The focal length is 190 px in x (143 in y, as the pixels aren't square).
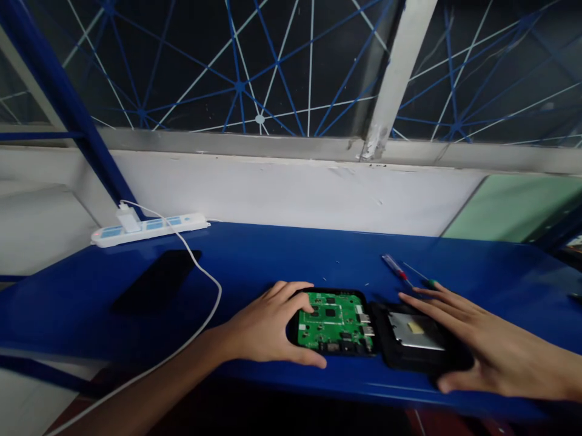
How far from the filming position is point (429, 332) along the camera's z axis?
26.8 cm

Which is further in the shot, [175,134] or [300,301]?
[175,134]

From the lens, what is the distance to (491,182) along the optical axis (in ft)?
1.368

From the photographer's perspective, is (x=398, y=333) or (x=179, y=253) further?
(x=179, y=253)

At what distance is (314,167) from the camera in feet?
1.461

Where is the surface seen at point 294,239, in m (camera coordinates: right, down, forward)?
(0.009, 0.085, 0.577)

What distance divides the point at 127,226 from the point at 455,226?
83.3 centimetres

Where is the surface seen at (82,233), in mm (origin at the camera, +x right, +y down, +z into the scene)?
(-699, 69, 649)

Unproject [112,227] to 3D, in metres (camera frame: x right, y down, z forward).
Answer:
(-0.447, 0.032, 0.483)

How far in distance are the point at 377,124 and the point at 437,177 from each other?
0.715 ft

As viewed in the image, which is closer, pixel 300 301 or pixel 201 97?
pixel 300 301

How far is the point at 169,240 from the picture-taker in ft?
1.726

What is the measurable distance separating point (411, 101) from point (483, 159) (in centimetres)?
27.2

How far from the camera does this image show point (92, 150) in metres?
0.451

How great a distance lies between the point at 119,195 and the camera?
523 millimetres

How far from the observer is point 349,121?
1.504 ft

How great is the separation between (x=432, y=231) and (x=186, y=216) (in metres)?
0.703

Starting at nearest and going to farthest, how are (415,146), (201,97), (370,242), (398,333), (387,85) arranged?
1. (398,333)
2. (387,85)
3. (201,97)
4. (415,146)
5. (370,242)

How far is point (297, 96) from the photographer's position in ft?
1.385

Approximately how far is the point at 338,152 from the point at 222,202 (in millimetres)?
361

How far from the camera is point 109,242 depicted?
447 millimetres

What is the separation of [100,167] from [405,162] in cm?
79.4

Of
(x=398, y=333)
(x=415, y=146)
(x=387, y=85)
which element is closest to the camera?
(x=398, y=333)
